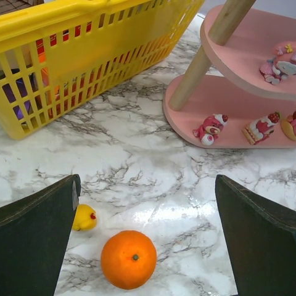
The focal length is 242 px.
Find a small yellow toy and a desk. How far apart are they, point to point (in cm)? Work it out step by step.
Small yellow toy: at (84, 217), depth ≈ 32.2 cm
Desk: at (161, 154), depth ≈ 46.1 cm
Difference across the image ≈ 13.4 cm
Depth difference = 46.1 − 32.2 = 13.9 cm
Distance = √(difference across the image² + depth difference²) = √(13.4² + 13.9²) = 19.3 cm
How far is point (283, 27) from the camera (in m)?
0.415
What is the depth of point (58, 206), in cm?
11.9
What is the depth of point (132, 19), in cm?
32.2
